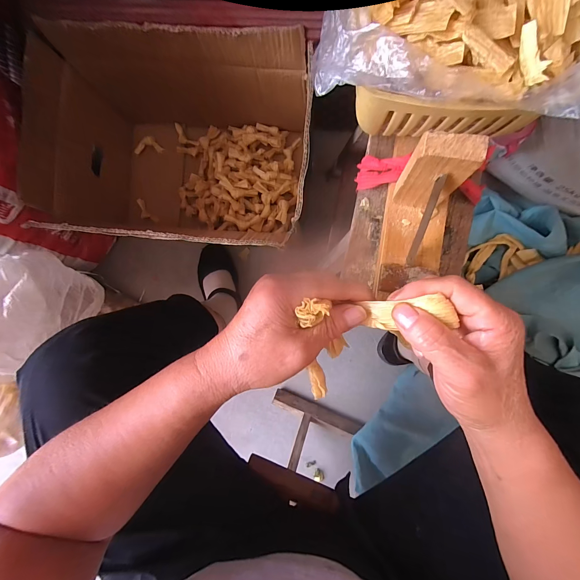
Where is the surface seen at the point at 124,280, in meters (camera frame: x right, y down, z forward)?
(-0.410, -0.024, 0.730)

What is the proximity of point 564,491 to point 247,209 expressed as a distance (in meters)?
0.586

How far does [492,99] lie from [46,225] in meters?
0.561

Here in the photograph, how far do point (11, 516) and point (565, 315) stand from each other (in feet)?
2.614

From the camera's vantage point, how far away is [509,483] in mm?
204

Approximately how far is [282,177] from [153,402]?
0.517m

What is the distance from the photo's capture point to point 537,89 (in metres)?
0.208

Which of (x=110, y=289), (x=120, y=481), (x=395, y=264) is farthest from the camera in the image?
(x=110, y=289)

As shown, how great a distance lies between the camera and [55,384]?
26.4 cm

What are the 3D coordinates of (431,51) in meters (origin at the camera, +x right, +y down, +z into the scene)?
(0.111, -0.188, 0.225)

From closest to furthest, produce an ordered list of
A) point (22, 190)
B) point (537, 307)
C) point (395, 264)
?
point (395, 264)
point (22, 190)
point (537, 307)

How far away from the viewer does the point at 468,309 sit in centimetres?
18.9

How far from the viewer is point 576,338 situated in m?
0.543

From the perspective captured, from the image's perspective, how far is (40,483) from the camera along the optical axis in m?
0.206

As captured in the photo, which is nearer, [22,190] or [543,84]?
[543,84]

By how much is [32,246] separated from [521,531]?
0.771 meters

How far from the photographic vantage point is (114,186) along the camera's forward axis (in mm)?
643

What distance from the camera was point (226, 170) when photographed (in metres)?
0.635

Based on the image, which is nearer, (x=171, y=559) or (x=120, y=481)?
(x=120, y=481)

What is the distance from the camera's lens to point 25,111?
45.7 cm

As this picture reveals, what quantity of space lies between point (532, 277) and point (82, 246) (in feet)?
3.105

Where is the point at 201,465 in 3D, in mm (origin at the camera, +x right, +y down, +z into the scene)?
(-106, 210, 355)

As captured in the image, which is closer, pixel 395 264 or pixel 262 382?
pixel 262 382
